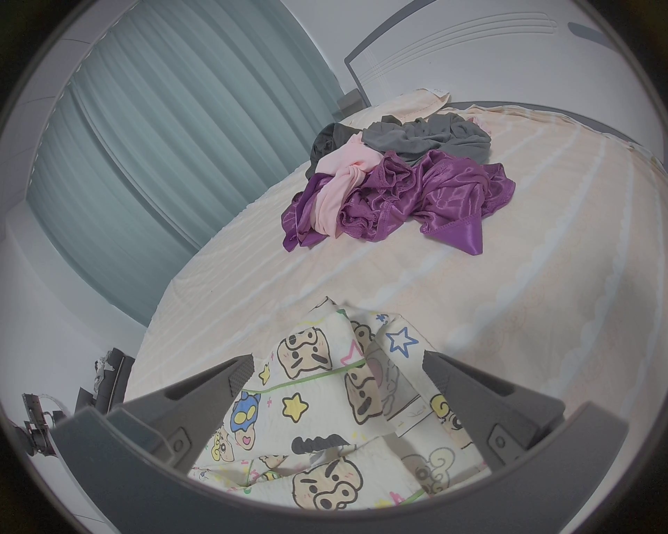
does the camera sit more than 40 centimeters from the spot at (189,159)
Yep
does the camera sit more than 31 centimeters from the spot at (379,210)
Nope
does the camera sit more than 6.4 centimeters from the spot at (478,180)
Yep
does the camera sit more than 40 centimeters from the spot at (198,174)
Yep
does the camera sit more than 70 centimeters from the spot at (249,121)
Yep
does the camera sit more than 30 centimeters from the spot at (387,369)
Nope
